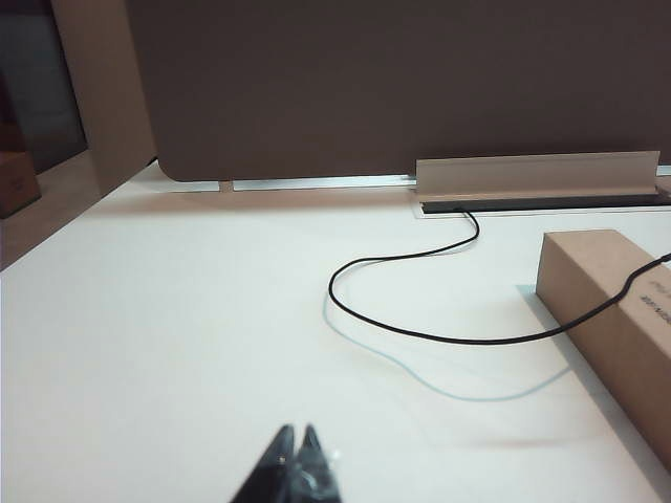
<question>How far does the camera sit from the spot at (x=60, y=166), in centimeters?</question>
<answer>The spot at (x=60, y=166) sits about 373.1 centimeters away.</answer>
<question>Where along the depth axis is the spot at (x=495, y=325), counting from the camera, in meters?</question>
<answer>The camera is 0.423 meters from the spot at (x=495, y=325).</answer>
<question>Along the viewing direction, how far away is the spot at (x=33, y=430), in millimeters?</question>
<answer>The camera is 329 millimeters from the spot at (x=33, y=430).</answer>
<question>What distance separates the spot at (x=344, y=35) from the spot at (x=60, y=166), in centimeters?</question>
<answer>377.4 centimeters</answer>
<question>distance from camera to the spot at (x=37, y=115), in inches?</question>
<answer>132.9 inches from the camera.</answer>
